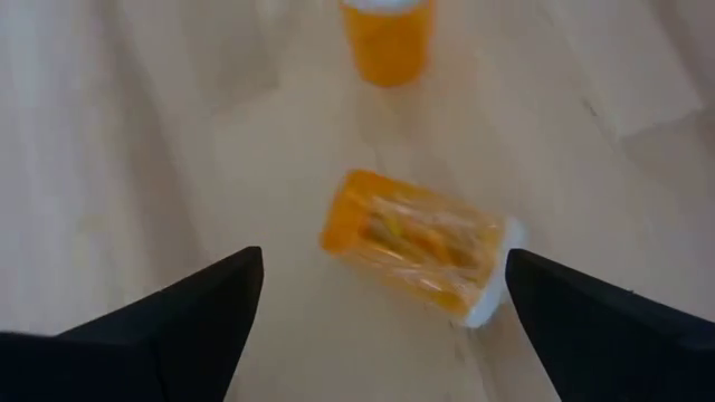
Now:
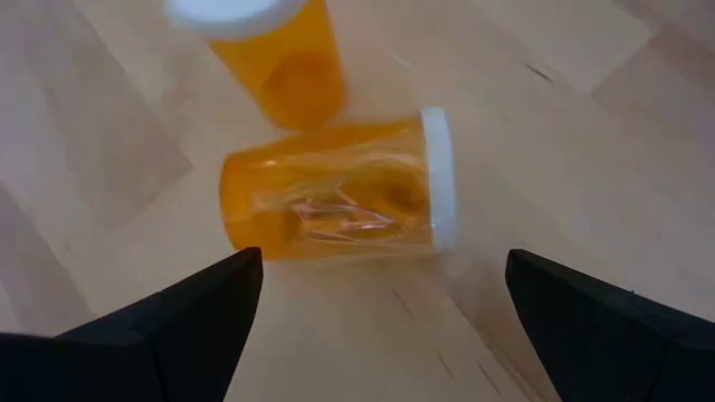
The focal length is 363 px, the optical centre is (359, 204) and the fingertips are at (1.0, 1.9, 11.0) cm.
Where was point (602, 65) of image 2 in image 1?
[644, 121]
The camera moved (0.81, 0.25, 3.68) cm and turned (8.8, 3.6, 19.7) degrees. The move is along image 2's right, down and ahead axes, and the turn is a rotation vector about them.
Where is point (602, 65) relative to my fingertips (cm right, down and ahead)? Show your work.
In image 1: (644, 121)
Lens distortion: small
Corrected for the turn = (644, 121) rotated by (-8.8, -3.6, -19.7) degrees = (568, 100)
Disparity in y = 100 - 65 = 35 px
Pixels from centre = 100 - 204 = -104 px
Depth = (focal length * move down - pixels from centre * move ahead) / disparity = (363 * 0.25 - (-104) * 3.68) / 35 = (90.75 - (-382.72)) / 35 = 473.47 / 35 = 13.5 cm
Right of the camera: about 9.2 cm
Down from the camera: about -5.3 cm
Offset = (right, down, depth) - fingertips = (9.2, -5.3, 13.5) - (1.0, 1.9, 11.0) = (8.2, -7.2, 2.5) cm
Is that point where the fingertips would close? no
